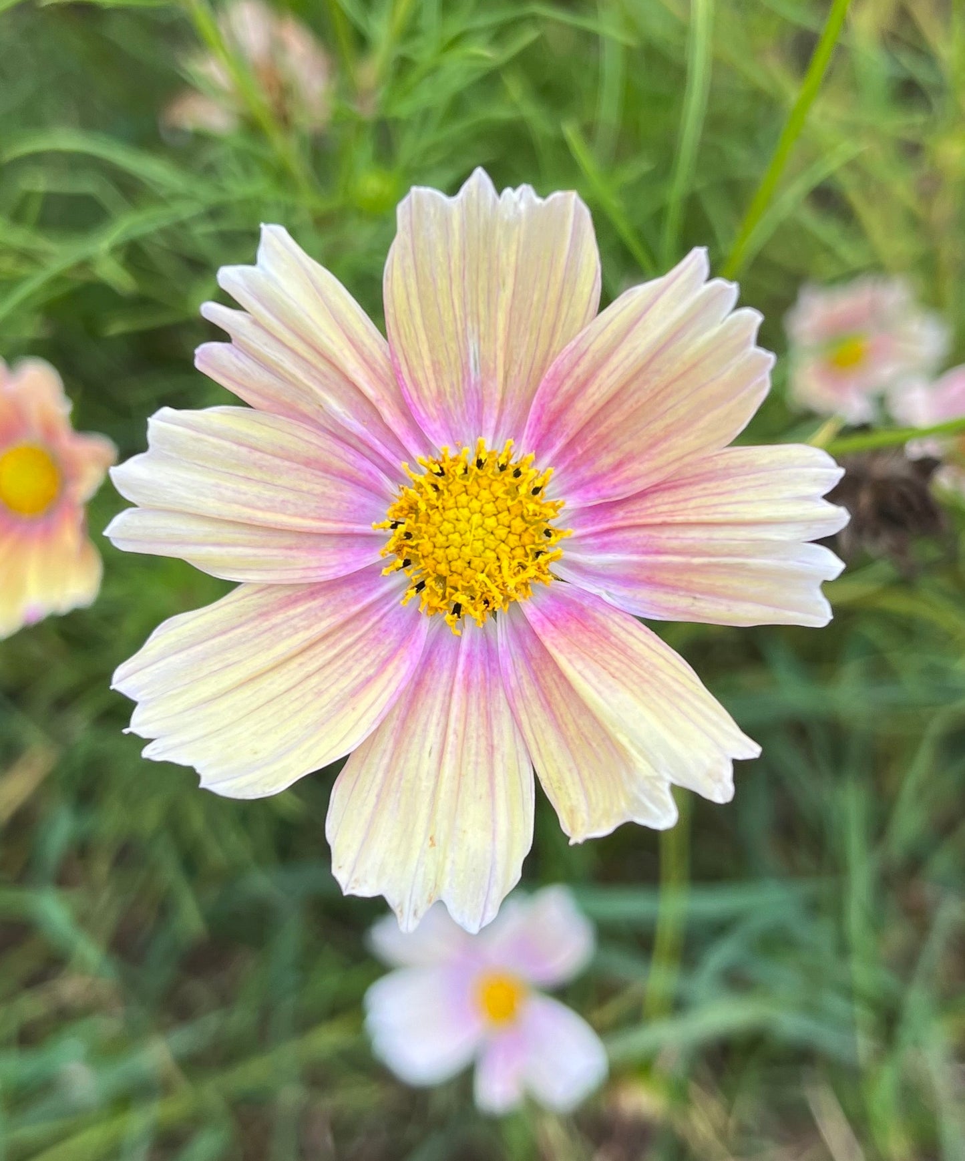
The cosmos flower at (468,542) is approximately 0.063 m in width.
Width-wise, the flower petal at (439,791) comes in at 0.018 m.
The physical length of the flower petal at (439,791) comes to roughly 0.029 m.
In camera coordinates, the flower petal at (439,791) has a depth of 0.123 m.
To fit around the disc floret at (473,532), the fingers should spread 0.017 m.
